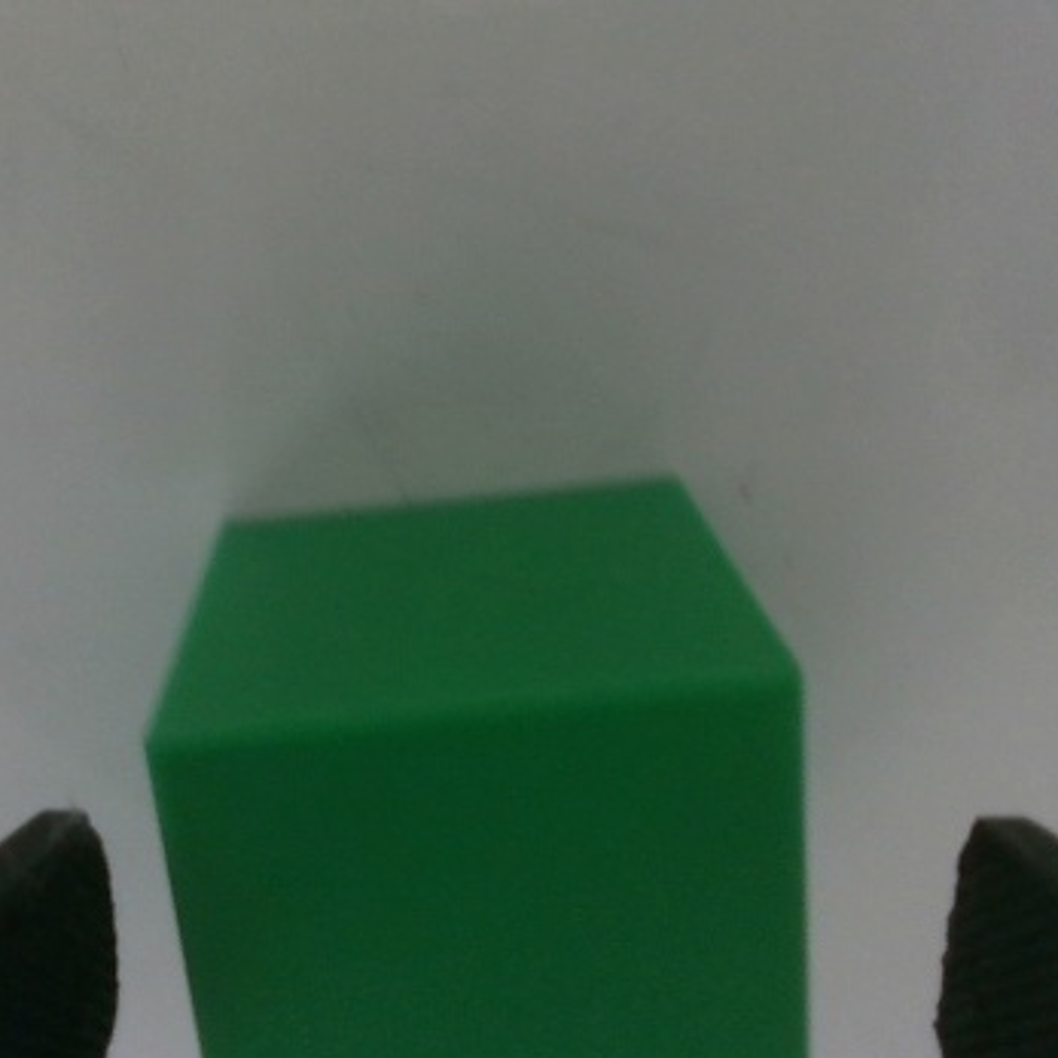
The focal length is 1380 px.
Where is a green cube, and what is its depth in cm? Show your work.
Position in the image: (477, 797)
Edge pixels: (153, 786), (803, 786)
Apparent size = 803 - 153 = 650 px
Physical size: about 5.0 cm
Depth = focal length * physical size / apparent size = 1380 * 5.0 / 650 = 10.6 cm
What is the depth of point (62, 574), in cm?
15.0
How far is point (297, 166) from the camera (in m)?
0.14
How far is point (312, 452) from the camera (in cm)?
14.6
